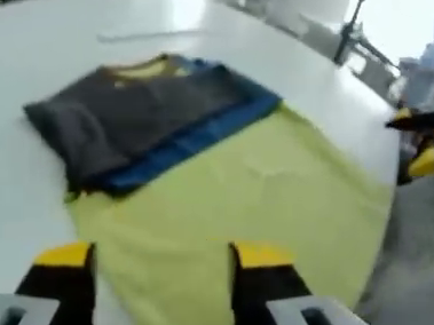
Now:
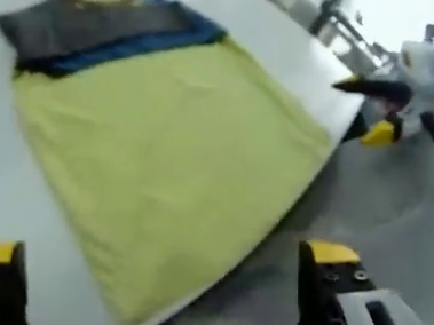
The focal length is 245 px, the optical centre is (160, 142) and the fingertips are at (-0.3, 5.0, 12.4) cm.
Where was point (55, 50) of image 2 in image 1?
[114, 160]
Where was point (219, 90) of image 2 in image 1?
[290, 174]
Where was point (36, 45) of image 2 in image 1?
[88, 153]
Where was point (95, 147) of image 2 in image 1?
[185, 280]
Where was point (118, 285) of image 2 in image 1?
out of view
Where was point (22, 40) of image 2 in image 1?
[69, 147]
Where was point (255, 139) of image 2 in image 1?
[333, 224]
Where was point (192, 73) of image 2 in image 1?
[262, 159]
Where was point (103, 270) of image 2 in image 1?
out of view
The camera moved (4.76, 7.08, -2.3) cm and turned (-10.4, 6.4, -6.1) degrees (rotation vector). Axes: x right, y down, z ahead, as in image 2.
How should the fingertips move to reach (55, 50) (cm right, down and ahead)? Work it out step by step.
Match in image 1: (114, 160)
Lens distortion: too large to triangulate
Depth by eye ≈ 23.9 cm
Right of the camera ≈ -11.6 cm
Down from the camera ≈ -10.2 cm
Offset = (right, down, depth) − fingertips = (-11.6, -10.2, 23.9) − (-0.3, 5.0, 12.4) = (-11.3, -15.2, 11.5) cm
Between the fingers? no
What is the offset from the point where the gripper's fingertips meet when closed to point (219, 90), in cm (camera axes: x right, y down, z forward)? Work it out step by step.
Match in image 1: (290, 174)
Lens distortion: too large to triangulate
Depth by eye ≈ 29.4 cm
Right of the camera ≈ 7.4 cm
Down from the camera ≈ -6.5 cm
Offset = (right, down, depth) − fingertips = (7.4, -6.5, 29.4) − (-0.3, 5.0, 12.4) = (7.7, -11.5, 17.0) cm
Between the fingers? no
